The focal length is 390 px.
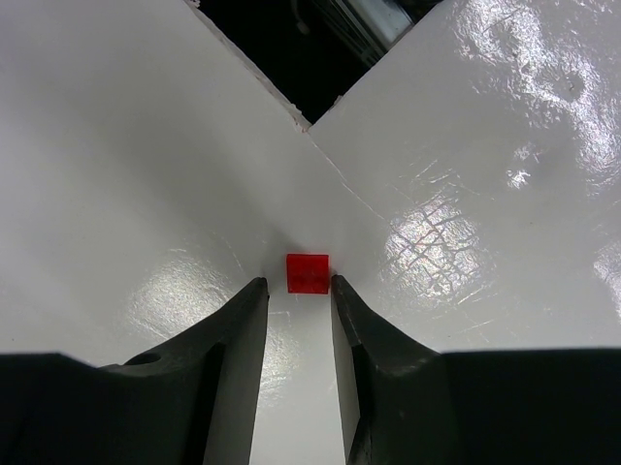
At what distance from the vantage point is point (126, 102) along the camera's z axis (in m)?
0.126

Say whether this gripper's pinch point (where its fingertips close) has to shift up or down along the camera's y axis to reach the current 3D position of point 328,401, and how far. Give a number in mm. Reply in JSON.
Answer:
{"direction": "down", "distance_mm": 59}

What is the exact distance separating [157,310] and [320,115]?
0.104 m

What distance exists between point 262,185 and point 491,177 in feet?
0.260

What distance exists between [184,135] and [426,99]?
8.1 cm

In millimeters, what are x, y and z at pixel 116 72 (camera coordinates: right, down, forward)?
(-63, -53, 122)

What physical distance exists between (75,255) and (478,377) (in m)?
0.161

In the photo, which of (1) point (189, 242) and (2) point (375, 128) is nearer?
(2) point (375, 128)

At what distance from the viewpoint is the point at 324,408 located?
0.181 meters

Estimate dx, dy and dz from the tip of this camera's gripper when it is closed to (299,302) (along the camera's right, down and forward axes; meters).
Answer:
(0.000, 0.008, 0.008)

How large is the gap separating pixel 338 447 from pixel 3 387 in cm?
18.9

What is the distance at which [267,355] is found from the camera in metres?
0.169

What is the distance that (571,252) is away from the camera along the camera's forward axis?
0.141 m

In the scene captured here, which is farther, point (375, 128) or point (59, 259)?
point (59, 259)

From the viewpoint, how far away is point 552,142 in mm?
125

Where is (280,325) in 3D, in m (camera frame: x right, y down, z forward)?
(-0.013, 0.038, 0.162)

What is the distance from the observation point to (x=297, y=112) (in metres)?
0.127

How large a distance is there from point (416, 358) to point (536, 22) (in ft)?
0.344

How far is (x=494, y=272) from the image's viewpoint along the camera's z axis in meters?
0.146

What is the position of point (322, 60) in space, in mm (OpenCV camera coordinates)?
(3, -56, 122)

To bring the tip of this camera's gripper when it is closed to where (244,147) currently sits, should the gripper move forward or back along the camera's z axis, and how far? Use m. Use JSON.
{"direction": "back", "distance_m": 0.018}

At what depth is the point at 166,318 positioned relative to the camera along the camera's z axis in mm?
163

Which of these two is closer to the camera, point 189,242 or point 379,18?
point 379,18

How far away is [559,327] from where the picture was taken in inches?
6.11

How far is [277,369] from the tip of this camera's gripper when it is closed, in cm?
4.8
